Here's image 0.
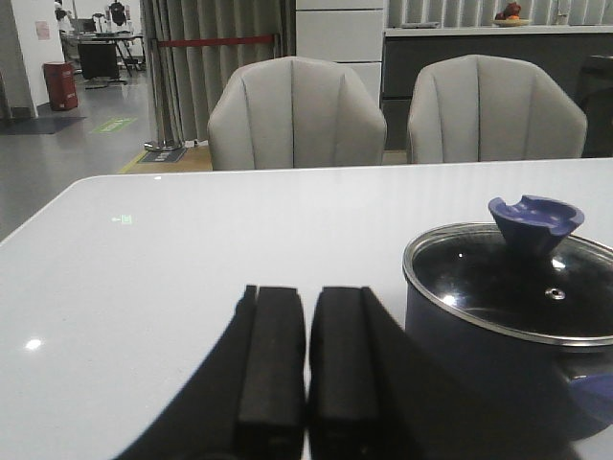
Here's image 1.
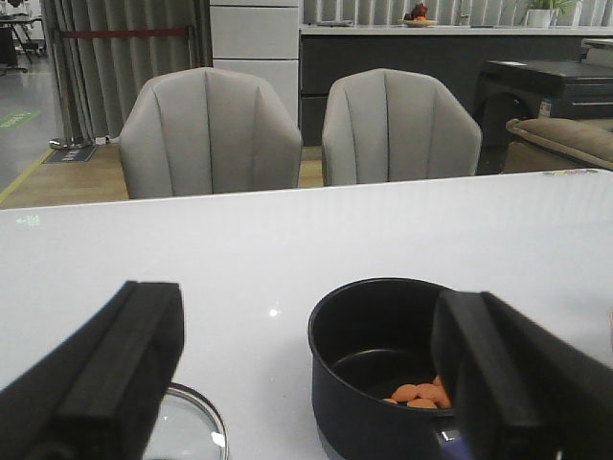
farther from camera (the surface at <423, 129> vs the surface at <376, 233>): surface at <423, 129>
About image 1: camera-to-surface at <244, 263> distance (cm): 66
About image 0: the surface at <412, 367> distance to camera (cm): 8
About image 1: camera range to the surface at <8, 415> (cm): 7
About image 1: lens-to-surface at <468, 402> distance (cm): 9
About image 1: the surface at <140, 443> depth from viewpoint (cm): 9
